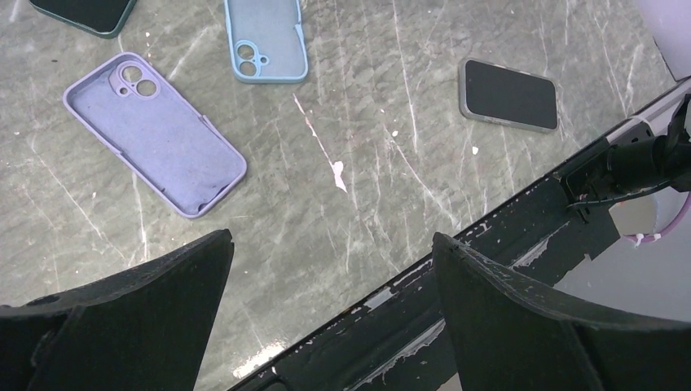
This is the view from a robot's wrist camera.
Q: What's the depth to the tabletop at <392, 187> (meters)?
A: 0.383 meters.
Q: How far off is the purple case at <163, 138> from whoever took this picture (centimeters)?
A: 31.6 centimeters.
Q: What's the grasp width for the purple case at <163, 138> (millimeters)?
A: 77 millimeters.
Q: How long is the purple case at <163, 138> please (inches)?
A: 6.1 inches.
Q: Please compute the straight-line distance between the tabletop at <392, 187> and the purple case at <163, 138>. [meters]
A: 0.230 meters.
